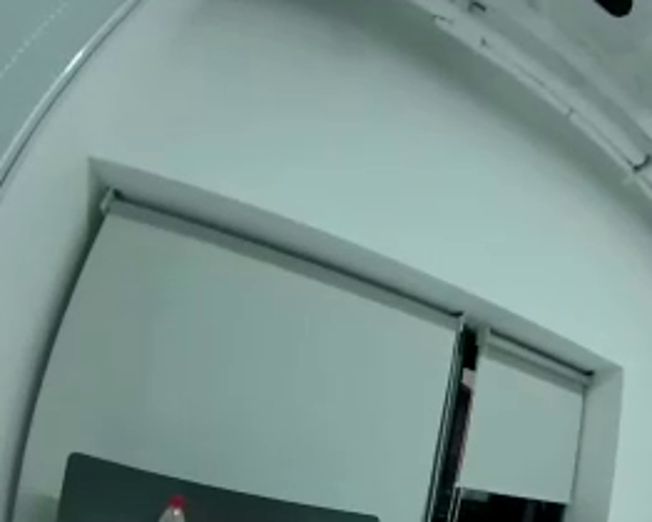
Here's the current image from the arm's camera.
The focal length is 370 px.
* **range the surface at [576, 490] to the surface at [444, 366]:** 3.2 ft
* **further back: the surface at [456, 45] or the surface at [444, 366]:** the surface at [456, 45]
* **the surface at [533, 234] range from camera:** 4.9 ft
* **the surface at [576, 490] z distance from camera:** 4.2 ft
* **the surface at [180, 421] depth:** 3.3 ft
